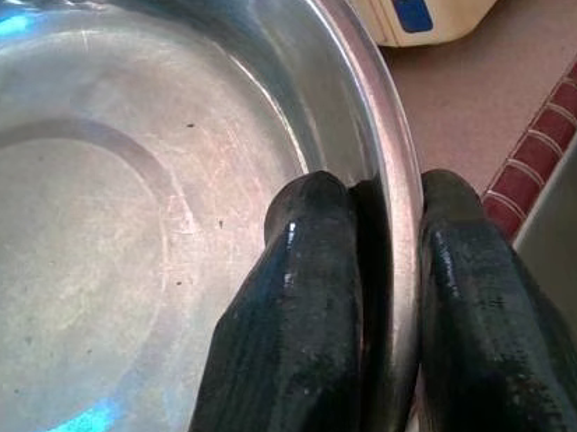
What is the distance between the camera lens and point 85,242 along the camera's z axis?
0.131 meters

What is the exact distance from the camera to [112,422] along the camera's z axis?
118mm

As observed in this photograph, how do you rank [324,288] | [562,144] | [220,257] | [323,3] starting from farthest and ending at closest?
1. [562,144]
2. [220,257]
3. [323,3]
4. [324,288]

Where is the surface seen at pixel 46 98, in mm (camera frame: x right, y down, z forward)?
(-62, -30, 145)

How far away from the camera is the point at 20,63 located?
14.8 cm

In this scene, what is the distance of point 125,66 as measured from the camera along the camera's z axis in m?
0.140

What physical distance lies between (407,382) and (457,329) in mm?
14

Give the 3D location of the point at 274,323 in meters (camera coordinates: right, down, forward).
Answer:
(-0.002, 0.012, 0.062)

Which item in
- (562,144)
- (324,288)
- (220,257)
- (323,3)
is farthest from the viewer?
(562,144)

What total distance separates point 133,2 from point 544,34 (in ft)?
0.762

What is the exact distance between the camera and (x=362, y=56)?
0.091 metres

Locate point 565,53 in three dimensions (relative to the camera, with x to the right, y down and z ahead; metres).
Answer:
(0.139, -0.081, 0.264)

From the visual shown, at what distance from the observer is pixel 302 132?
0.120 m

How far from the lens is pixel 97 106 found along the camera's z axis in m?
0.141

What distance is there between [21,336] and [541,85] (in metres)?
0.236

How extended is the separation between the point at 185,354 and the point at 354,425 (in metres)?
0.063

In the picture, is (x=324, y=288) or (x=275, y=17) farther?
(x=275, y=17)

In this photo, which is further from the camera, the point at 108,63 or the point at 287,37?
the point at 108,63

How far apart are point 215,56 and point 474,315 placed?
94mm

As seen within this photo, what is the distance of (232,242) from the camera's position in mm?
122

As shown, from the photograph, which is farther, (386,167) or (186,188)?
(186,188)

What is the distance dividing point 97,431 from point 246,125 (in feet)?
0.230

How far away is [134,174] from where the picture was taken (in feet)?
0.440
